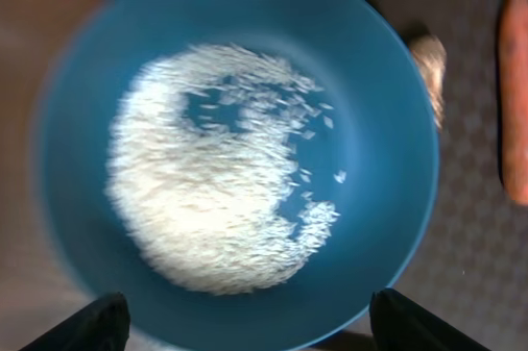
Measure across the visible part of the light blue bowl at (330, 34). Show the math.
True size ≈ 19.9 cm
Edges: (40, 178), (436, 178)
Apparent size = 436 - 40 = 396 px
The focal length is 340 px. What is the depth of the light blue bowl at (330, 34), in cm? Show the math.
Distance from the camera = focal length · true size / apparent size = 340 · 19.9 / 396 = 17.1 cm
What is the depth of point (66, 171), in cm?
17.0
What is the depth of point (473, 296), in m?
0.26
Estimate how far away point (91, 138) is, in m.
0.18
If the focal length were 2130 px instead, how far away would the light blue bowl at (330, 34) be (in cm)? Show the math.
Distance from the camera = focal length · true size / apparent size = 2130 · 19.9 / 396 = 107.0 cm
